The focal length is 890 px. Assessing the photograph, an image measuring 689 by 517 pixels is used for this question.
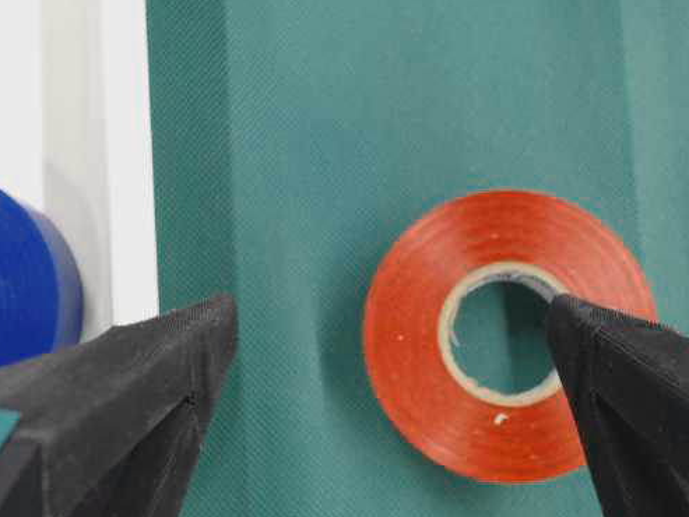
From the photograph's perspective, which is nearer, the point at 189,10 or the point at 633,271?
the point at 633,271

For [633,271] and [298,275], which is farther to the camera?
[298,275]

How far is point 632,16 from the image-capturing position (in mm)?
256

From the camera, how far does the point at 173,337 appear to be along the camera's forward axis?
5.27 inches

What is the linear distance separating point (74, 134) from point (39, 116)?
12 millimetres

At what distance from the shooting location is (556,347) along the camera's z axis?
160 millimetres

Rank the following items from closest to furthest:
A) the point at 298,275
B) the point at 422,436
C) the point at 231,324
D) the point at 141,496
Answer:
the point at 141,496, the point at 231,324, the point at 422,436, the point at 298,275

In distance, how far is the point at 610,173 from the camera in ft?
0.814

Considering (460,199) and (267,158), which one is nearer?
(460,199)

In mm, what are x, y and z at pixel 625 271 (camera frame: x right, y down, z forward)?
(72, 3, 226)

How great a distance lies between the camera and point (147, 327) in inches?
5.49

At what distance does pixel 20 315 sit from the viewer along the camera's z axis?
0.226 m

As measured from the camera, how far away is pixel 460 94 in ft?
0.832

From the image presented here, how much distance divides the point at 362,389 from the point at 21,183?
112mm

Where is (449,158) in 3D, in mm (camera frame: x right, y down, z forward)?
(30, -28, 251)

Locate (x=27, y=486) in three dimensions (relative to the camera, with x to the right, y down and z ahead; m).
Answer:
(-0.032, 0.023, 0.091)

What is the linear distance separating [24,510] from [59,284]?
14.5 cm

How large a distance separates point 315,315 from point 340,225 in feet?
0.085

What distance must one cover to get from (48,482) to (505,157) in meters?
0.182

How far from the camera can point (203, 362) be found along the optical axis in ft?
0.478

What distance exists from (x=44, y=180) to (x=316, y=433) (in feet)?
0.342

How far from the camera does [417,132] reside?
25.2 centimetres

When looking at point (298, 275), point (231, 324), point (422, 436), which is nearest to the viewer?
point (231, 324)
